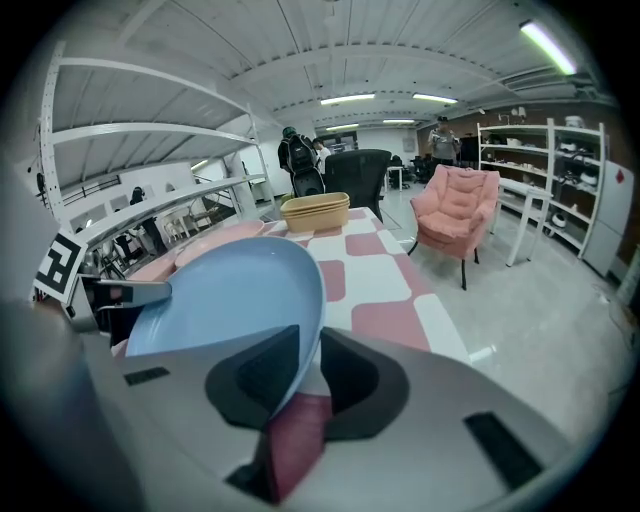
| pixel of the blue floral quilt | No blue floral quilt visible |
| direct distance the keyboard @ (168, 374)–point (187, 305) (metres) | Not in view |
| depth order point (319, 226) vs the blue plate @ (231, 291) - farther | point (319, 226) |
